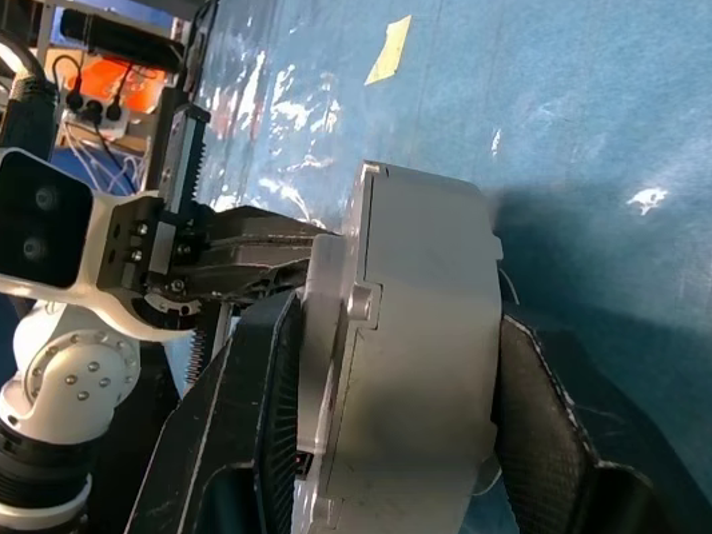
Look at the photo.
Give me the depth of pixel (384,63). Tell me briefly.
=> Its depth is about 221 mm.
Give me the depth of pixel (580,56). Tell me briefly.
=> Its depth is about 125 mm.
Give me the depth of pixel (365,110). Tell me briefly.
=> Its depth is about 231 mm.
